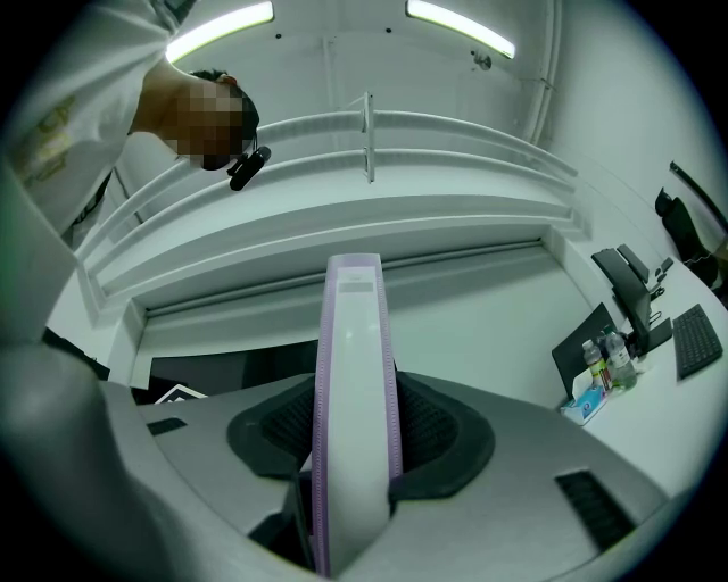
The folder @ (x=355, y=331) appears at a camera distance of 9.5 cm.
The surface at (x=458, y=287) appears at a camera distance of 90.7 cm.
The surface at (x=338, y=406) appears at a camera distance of 7.6 cm.
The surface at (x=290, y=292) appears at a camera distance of 94.0 cm.
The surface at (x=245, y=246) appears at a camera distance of 92.6 cm.
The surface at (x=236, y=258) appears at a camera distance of 82.4 cm.
